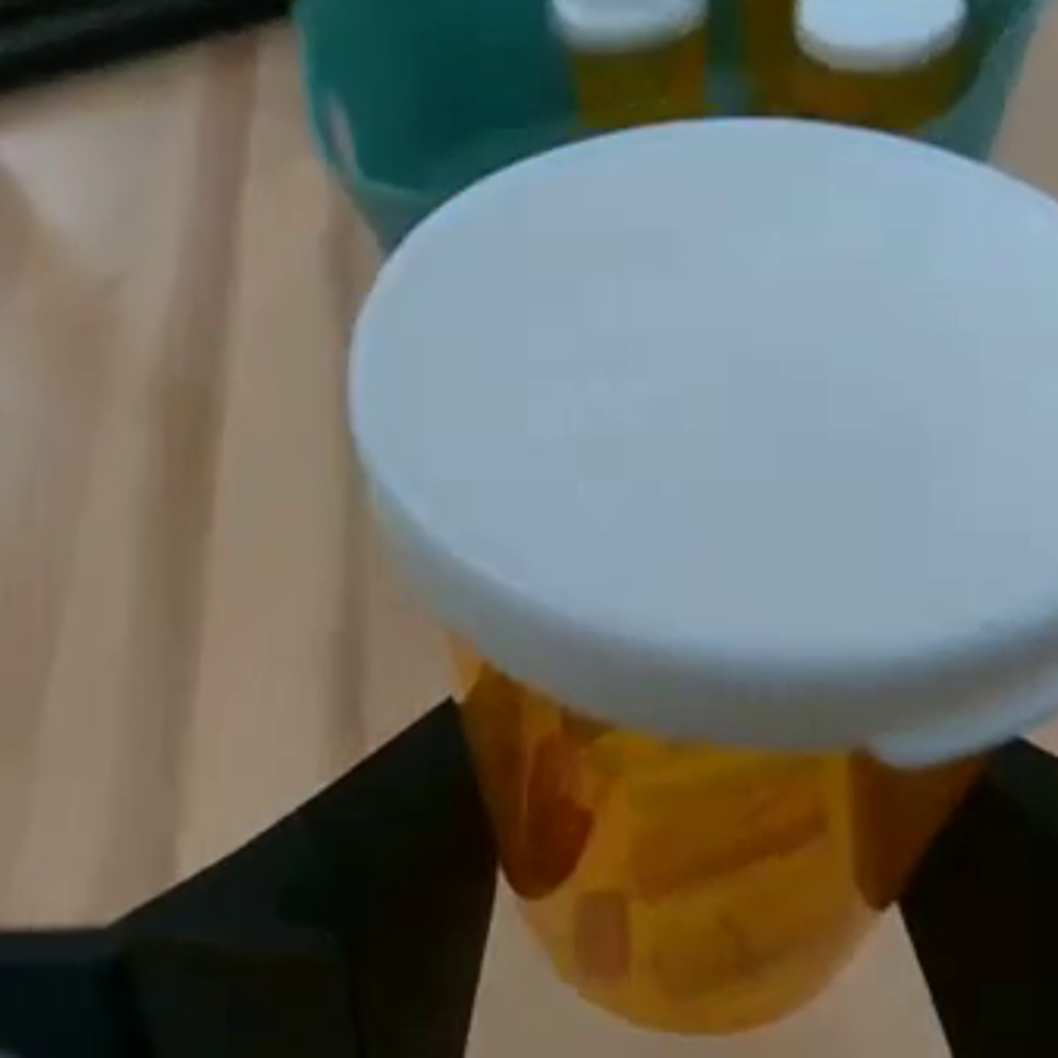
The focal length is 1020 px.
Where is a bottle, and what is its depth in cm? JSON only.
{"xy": [629, 86], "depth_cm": 30.9}
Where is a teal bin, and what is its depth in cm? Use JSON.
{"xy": [434, 58], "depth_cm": 34.7}
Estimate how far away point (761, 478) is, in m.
0.05
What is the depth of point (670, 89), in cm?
31.4
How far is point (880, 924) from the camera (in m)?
0.21
